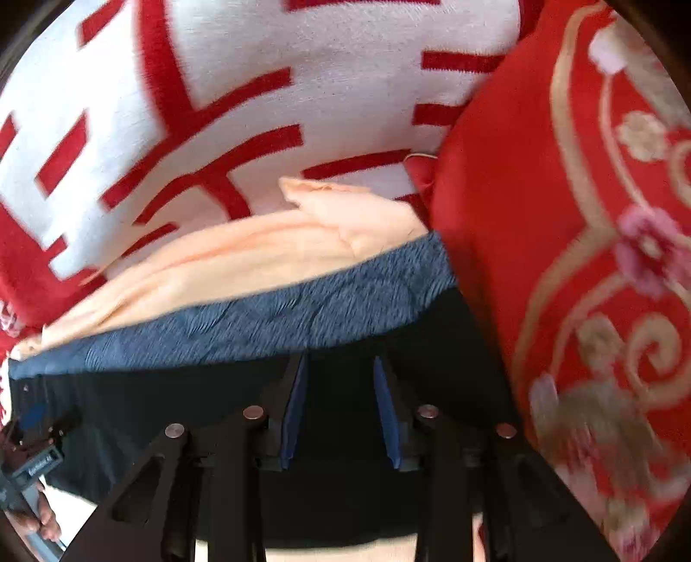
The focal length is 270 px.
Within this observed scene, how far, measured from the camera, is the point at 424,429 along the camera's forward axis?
0.069 m

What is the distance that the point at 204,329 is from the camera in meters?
0.137

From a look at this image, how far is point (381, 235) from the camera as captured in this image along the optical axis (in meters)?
0.145

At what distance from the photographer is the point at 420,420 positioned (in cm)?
7.1

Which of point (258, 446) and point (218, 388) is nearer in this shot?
point (258, 446)

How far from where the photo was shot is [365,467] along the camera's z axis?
0.330ft

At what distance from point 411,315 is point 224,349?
3.91 inches

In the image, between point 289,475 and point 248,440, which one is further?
point 289,475

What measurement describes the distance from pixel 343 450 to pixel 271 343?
6.3 cm

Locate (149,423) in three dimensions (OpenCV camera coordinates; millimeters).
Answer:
(-121, 83, 120)

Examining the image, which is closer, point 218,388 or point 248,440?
point 248,440

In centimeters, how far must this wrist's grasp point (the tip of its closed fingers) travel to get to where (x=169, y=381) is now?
10.8

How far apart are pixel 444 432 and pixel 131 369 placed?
190 mm

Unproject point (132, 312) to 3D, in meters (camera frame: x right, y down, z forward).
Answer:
(-0.148, 0.015, 0.145)

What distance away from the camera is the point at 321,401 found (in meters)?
0.117

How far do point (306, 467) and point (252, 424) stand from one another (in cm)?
5.5

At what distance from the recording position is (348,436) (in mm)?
108

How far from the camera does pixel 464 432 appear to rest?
0.214 ft

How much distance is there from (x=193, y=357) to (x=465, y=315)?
15.0cm

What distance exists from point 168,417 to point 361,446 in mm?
113

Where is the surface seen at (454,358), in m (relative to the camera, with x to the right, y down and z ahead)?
(0.052, 0.031, 0.115)

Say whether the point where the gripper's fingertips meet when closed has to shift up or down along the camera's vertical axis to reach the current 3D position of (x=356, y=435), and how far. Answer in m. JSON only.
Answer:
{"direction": "down", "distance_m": 0.028}

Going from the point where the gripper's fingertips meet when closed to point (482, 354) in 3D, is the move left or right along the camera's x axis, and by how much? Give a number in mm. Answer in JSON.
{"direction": "right", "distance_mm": 66}

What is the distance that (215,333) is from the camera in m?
0.136

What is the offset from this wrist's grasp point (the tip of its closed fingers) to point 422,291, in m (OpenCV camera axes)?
(0.039, -0.037, 0.001)
